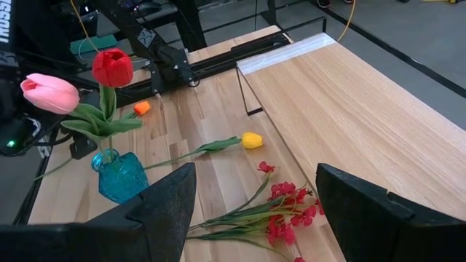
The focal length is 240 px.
<question>From fingertips to the red tulip near [112, 65], what's the distance? (in millimetres)</question>
<answer>166</answer>
<question>left/right distance from the fingertips to the blue vase near [124, 181]
(in millimetres) Use signs: + is right.</question>
<answer>-209</answer>
<question>Is the yellow tulip near [251, 139] still farther away than 700 millimeters along the line the tool tip is pointing? Answer yes or no.</question>
<answer>no</answer>
<question>100 millimeters forward along the gripper axis — would that still leave it short of the blue vase near [124, 181]? Answer yes or no.</question>
<answer>yes</answer>
